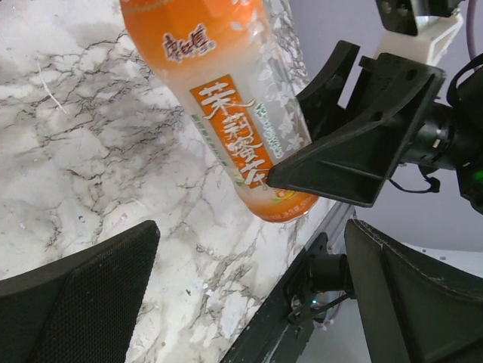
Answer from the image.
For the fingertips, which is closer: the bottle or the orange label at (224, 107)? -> orange label
